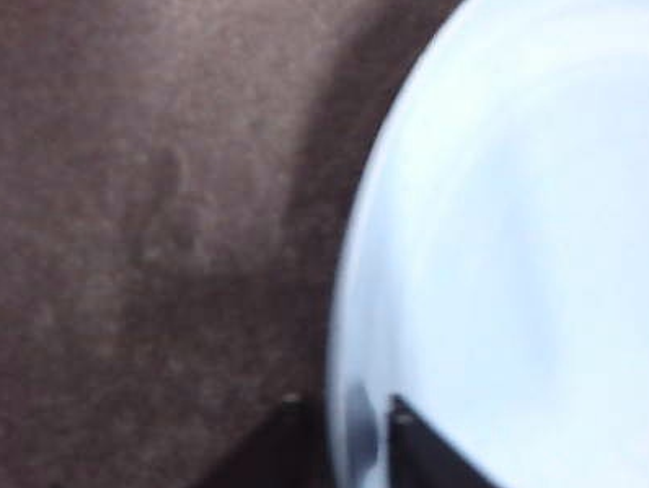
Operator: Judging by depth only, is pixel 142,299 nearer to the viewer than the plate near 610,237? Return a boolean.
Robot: True
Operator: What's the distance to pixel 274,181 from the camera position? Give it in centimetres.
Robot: 14.4
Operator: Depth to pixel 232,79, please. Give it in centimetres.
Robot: 14.4
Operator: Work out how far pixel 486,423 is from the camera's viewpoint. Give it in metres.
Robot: 0.146
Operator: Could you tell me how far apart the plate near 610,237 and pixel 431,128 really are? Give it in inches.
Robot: 2.0
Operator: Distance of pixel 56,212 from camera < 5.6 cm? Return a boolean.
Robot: False
